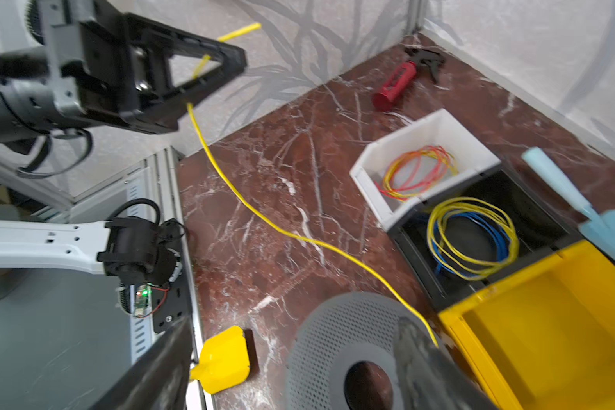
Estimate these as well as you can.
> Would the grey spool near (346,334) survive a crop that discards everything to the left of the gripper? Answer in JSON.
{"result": "yes"}
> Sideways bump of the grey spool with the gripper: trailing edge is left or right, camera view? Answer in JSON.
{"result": "left"}
